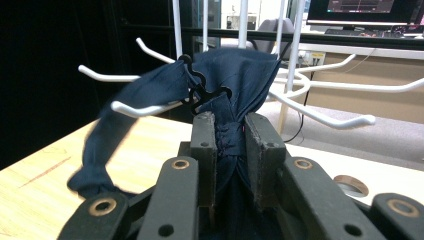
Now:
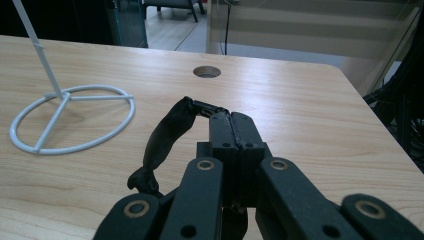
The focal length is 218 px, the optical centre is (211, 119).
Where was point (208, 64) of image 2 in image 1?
[346, 173]
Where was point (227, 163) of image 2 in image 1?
on the gripper
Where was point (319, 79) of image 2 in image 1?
out of view
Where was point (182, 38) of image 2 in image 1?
hidden
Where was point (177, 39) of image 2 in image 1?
hidden
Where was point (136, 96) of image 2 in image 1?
hidden
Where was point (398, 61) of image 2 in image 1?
out of view
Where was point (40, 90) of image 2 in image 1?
hidden
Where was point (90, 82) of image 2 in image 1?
hidden
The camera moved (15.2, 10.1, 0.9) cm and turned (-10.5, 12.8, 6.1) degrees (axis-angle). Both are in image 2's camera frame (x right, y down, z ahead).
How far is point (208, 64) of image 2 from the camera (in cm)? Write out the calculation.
In image 1: (346, 173)
Lens distortion: small
With the camera's turn undone = (346, 173) rotated by (10.5, -12.8, -6.1) degrees = (286, 118)
Parallax in x = 286 − 208 = 78 px
Pixels from centre = 286 − 211 = 75 px
Depth = (focal length × move right − pixels from centre × move ahead) / parallax = (218 × 15.2 − 75 × 0.9) / 78 = (3313.6 − 67.5) / 78 = 3246.1 / 78 = 41.6 cm
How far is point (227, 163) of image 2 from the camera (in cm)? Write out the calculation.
In image 1: it moves with the camera, so can't triangulate
Estimated depth ≈ 8.1 cm
